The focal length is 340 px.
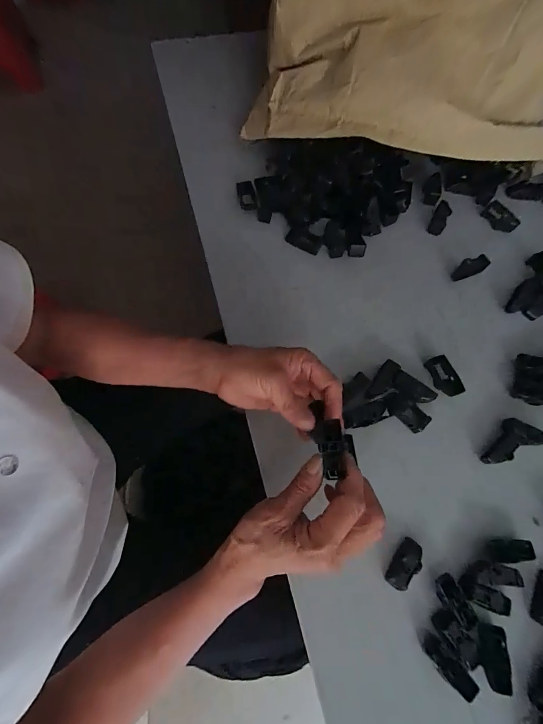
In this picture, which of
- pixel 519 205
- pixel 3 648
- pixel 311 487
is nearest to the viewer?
pixel 3 648

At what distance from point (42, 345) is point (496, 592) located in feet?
1.66

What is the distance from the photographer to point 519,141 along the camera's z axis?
430mm

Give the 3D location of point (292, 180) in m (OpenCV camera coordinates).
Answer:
(0.030, -0.262, 0.483)

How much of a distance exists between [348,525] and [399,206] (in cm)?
43.2

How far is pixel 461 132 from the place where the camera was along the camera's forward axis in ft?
1.42

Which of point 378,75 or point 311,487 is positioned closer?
point 311,487

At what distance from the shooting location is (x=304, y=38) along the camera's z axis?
18.56 inches

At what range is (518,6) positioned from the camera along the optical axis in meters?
0.41

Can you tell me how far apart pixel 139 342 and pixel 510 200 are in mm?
572

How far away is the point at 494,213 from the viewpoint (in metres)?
0.48

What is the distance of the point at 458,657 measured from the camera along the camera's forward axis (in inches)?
11.59

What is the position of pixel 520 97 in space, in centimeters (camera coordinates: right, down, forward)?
(33.5, -35.5, 45.1)

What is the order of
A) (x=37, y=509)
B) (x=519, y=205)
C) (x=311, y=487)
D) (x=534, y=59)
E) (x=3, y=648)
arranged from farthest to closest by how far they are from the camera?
(x=519, y=205) > (x=534, y=59) > (x=311, y=487) > (x=37, y=509) > (x=3, y=648)

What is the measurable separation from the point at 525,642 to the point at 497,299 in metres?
0.37

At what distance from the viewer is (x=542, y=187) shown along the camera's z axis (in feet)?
1.68

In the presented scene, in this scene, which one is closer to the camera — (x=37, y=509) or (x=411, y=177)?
(x=37, y=509)

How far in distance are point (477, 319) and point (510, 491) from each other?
203 mm

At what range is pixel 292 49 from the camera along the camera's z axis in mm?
478

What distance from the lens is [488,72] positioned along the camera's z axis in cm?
44.1

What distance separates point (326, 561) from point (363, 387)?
0.19 meters

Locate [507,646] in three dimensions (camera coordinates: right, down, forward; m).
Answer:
(0.212, 0.255, 0.300)

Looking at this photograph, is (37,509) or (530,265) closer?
(37,509)
